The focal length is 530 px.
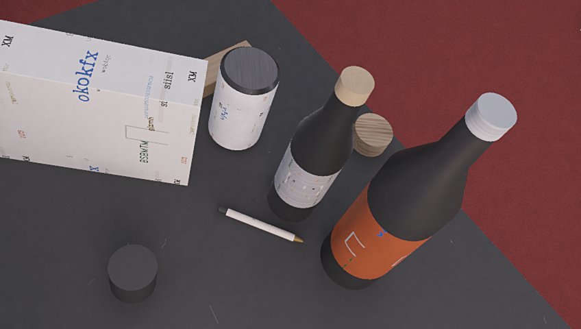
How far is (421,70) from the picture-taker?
1741mm

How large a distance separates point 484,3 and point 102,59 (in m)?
1.844

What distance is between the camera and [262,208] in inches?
24.54

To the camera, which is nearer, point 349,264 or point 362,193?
point 362,193

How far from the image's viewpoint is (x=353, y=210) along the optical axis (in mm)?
521

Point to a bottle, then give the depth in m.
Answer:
(412, 197), 0.434 m

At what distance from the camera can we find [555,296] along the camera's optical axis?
1434 mm

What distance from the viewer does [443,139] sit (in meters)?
0.406

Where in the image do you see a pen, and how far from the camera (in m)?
[259, 224], 0.603 m

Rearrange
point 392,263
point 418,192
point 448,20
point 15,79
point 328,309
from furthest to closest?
point 448,20 → point 328,309 → point 392,263 → point 15,79 → point 418,192

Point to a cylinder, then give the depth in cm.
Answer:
[372,134], 68.6 cm

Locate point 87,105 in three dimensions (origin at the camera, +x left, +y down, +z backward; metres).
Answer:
(0.188, -0.054, -0.488)

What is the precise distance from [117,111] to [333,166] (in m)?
0.210

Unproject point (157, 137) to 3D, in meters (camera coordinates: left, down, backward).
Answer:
(0.133, -0.027, -0.528)

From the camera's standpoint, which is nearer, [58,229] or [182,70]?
[182,70]

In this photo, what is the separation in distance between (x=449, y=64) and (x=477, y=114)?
59.54 inches

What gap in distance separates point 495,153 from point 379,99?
0.396 m

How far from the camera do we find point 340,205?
65.1 centimetres

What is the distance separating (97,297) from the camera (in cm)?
53.0

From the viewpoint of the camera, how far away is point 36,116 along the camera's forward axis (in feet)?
1.659
